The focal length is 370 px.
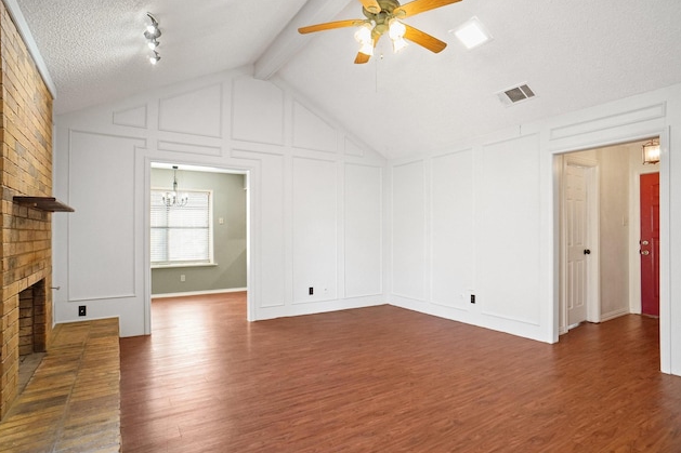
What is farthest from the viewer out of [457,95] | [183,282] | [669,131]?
[183,282]

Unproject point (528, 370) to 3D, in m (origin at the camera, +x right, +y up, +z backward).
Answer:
(1.75, -1.34, -3.47)

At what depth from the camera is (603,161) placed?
536 centimetres

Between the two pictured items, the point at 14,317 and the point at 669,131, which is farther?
the point at 669,131

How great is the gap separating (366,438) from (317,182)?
13.8 ft

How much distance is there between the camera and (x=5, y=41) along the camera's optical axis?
6.81 ft

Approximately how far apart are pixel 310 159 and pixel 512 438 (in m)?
4.58

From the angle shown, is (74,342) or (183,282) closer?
(74,342)

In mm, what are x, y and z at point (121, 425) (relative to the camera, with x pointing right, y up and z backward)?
(-1457, -1327, -2494)

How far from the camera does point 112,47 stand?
2.98 metres

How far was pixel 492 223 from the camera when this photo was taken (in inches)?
194

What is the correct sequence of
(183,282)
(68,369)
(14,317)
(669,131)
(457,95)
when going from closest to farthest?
(14,317)
(68,369)
(669,131)
(457,95)
(183,282)

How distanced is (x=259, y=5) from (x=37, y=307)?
131 inches

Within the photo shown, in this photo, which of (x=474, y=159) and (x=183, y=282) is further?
(x=183, y=282)

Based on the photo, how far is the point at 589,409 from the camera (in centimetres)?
270

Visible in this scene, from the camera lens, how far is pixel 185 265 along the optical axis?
7.57 meters

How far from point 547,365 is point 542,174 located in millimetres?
2141

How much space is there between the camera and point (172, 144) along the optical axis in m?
4.88

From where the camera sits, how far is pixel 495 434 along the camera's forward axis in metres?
2.39

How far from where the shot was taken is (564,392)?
9.75ft

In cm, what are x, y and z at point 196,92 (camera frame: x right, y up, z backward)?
(-194, 181, -502)

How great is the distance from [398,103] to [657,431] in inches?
166

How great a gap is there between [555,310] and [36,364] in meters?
5.06
